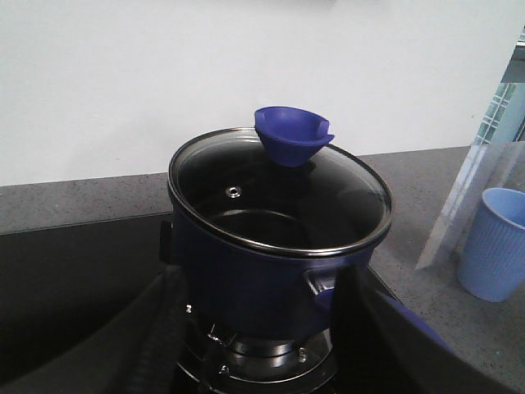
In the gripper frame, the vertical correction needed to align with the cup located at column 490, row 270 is 6.4 in down.
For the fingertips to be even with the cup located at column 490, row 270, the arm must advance 10.3 in.
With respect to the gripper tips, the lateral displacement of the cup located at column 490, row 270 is 9.4 in right.
